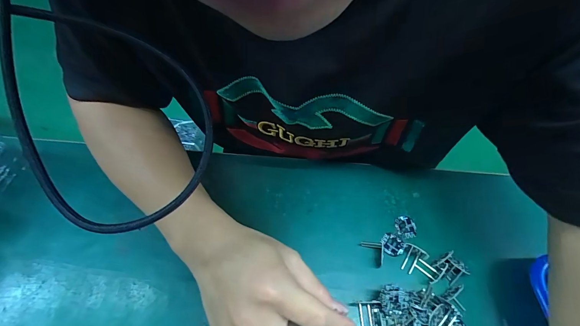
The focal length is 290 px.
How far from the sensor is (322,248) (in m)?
0.29

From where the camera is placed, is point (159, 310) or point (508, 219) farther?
point (508, 219)

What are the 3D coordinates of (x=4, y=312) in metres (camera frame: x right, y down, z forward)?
(-0.253, 0.132, 0.256)

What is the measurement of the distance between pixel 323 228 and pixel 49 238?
10.84 inches

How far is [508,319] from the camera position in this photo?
27.1 centimetres

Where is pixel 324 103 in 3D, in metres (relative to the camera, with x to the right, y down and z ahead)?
(0.029, -0.050, 0.245)

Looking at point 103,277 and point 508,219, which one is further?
point 508,219

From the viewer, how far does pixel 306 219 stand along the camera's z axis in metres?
0.31

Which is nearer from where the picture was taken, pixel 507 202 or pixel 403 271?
pixel 403 271

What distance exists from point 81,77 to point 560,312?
43.9 cm

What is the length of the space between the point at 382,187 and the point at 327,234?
0.292 ft

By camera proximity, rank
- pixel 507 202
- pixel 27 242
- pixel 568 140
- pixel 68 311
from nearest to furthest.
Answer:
pixel 568 140 < pixel 68 311 < pixel 27 242 < pixel 507 202

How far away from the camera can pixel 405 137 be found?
290 mm

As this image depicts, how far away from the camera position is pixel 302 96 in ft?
0.76

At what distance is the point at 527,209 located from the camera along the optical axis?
0.31 meters

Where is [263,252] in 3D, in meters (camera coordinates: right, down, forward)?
(-0.019, 0.064, 0.207)

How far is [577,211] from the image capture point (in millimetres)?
196

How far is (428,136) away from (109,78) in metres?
0.31

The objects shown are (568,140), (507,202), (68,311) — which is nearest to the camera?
(568,140)

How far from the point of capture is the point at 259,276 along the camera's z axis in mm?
191

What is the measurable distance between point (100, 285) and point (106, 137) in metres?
0.14

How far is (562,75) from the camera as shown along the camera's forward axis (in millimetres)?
170
